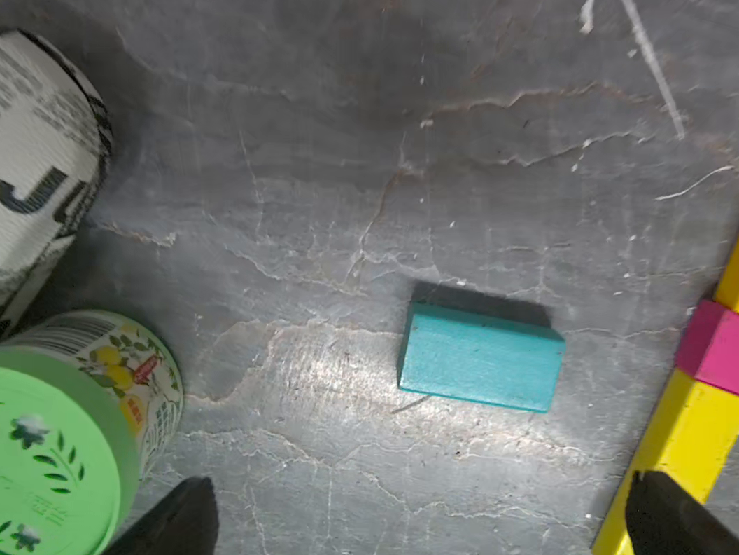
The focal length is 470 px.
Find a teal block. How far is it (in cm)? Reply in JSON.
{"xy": [474, 357], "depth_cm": 17.6}
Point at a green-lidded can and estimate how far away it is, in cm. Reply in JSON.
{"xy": [2, 457], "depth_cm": 12.9}
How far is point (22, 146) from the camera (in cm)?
13.0
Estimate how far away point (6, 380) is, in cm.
12.5
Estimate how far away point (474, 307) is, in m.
0.190
